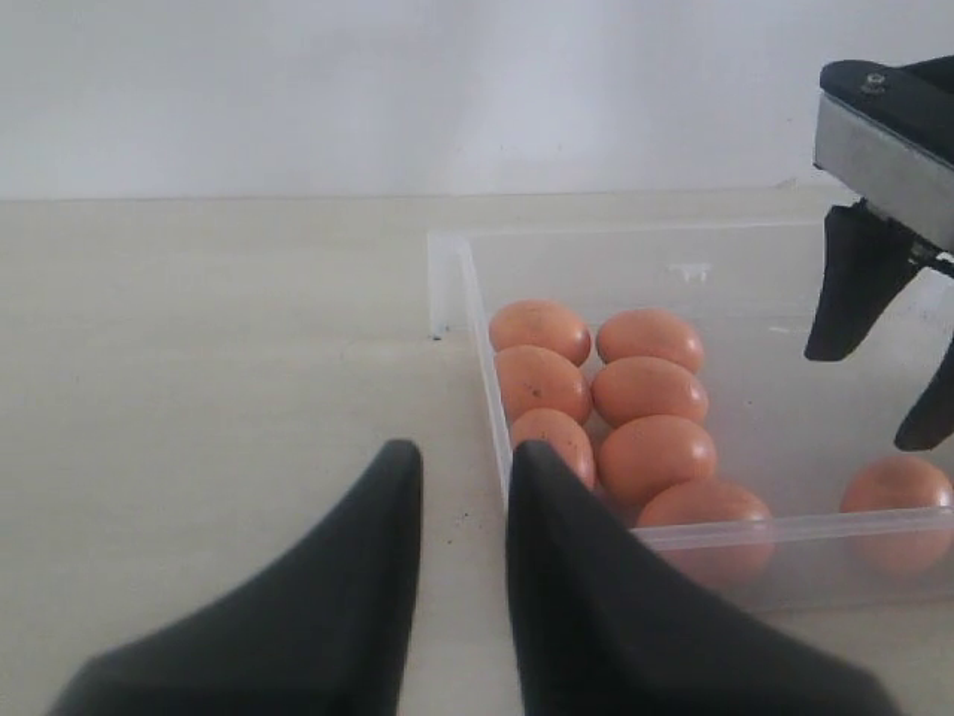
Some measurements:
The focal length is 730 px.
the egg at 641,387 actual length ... 5.2 cm
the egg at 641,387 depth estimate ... 33.9 cm
